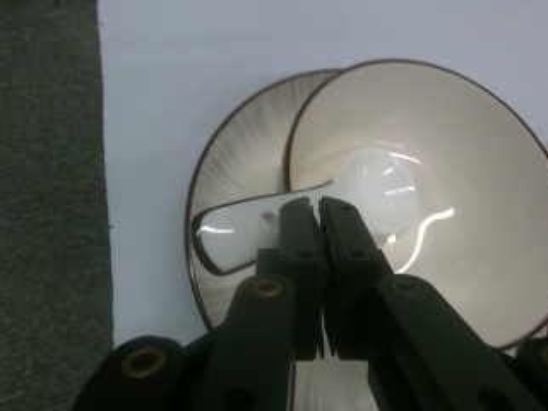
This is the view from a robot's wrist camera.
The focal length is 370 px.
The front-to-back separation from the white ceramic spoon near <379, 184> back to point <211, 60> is five centimetres.
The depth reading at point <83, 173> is eighty-one centimetres.
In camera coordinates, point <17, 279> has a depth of seventy-two centimetres.
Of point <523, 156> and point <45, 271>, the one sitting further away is point <45, 271>.
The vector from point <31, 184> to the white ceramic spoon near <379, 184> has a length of eighty-two centimetres.
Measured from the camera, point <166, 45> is twenty-two centimetres away.
